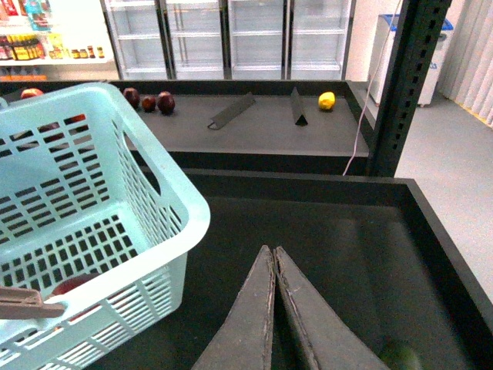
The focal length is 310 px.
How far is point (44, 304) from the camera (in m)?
0.19
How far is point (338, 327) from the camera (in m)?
0.07
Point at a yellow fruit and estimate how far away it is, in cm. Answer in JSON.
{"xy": [327, 101], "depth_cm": 128.1}
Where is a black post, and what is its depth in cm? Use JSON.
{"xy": [404, 85], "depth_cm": 63.7}
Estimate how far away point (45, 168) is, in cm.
40.2
